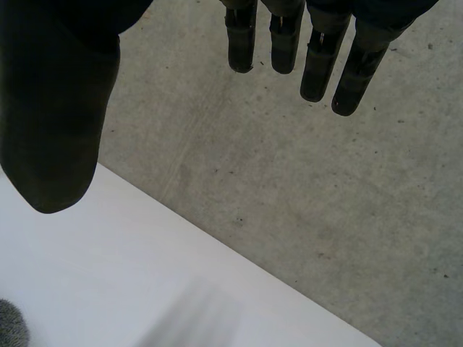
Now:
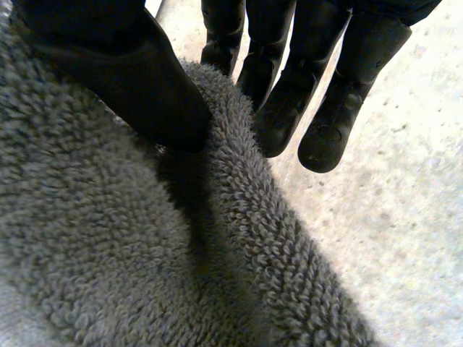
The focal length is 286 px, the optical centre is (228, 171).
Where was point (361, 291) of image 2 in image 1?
[276, 153]
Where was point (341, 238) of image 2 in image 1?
[269, 112]
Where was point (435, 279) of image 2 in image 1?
[329, 147]
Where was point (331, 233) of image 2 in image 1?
[262, 107]
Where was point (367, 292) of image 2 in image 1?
[280, 154]
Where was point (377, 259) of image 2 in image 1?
[292, 130]
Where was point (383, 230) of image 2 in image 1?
[302, 108]
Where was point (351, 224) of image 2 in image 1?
[279, 101]
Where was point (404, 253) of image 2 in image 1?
[313, 127]
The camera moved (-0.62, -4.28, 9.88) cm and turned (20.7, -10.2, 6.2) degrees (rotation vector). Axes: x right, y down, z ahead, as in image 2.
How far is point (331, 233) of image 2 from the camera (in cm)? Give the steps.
Same point in image 1: (262, 107)
Lens distortion: small
With the camera's turn undone = (262, 107) rotated by (-20.7, 10.2, -6.2) degrees = (313, 205)
Parallax in y = 205 − 233 = -28 px
Pixels from centre = 205 − 171 = 34 px
Depth = (focal length × move down − pixels from centre × move ahead) / parallax = (286 × (-4.28) − 34 × 9.88) / (-28) = (-1224.08 − 335.92) / (-28) = -1560 / (-28) = 55.7 cm
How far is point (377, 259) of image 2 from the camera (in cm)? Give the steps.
Same point in image 1: (292, 130)
Lens distortion: small
With the camera's turn undone = (292, 130) rotated by (-20.7, 10.2, -6.2) degrees = (350, 225)
Parallax in y = 225 − 259 = -34 px
Pixels from centre = 225 − 171 = 54 px
Depth = (focal length × move down − pixels from centre × move ahead) / parallax = (286 × (-4.28) − 54 × 9.88) / (-34) = (-1224.08 − 533.52) / (-34) = -1757.6 / (-34) = 51.7 cm
